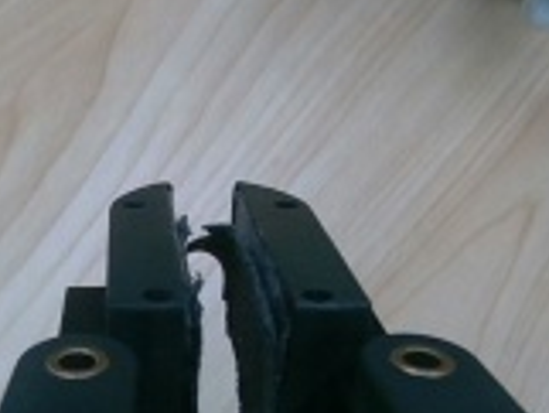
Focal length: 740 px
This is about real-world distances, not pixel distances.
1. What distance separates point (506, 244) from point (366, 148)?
~4.2cm.
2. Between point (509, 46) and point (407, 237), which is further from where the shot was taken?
Point (509, 46).
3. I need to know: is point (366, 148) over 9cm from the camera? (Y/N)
Y.
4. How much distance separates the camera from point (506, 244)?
~18.2cm.
